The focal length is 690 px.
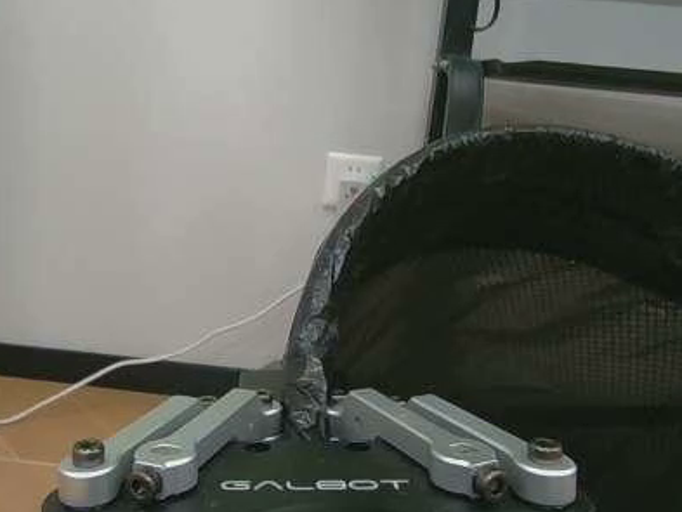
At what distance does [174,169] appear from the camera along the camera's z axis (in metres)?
1.047

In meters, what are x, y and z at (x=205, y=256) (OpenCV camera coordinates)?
(-0.218, 0.001, 1.088)

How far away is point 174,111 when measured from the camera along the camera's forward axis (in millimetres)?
1022

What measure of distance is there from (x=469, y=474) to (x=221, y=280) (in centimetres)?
99.0

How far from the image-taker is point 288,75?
1020mm

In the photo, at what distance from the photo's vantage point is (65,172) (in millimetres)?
1036

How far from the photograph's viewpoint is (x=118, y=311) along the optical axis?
1.105 meters

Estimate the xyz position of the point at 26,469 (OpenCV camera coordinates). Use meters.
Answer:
(-0.425, 0.291, 0.892)

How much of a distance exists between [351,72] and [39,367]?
0.706 meters

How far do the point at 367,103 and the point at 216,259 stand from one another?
1.122ft

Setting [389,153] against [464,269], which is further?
[389,153]

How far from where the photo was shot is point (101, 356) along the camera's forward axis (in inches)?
44.01

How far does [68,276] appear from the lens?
1.083 metres

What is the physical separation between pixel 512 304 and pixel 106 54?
88.9cm

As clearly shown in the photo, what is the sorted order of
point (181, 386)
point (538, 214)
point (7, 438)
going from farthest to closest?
point (181, 386), point (7, 438), point (538, 214)

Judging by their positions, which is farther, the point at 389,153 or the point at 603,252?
the point at 389,153

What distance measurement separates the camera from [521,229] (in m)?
0.274

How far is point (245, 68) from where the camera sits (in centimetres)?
101.2

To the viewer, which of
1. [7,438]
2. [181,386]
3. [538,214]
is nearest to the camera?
[538,214]

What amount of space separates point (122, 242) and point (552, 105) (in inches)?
27.56

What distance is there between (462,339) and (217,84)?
82.9 centimetres

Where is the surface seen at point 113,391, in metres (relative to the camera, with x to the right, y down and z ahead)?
(-0.383, 0.230, 1.127)

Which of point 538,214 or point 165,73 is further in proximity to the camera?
point 165,73
